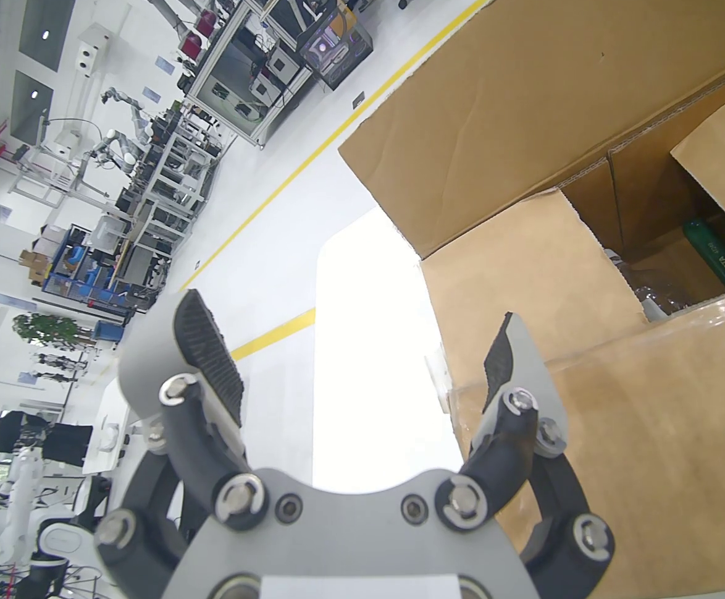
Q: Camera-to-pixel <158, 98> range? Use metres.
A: 5.13 metres
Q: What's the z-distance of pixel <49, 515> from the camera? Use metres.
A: 1.19 metres
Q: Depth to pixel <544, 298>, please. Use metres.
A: 0.19 metres
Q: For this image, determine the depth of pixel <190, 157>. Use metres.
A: 4.39 metres
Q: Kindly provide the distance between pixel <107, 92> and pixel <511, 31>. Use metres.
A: 5.72 metres
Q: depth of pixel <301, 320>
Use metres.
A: 1.68 metres
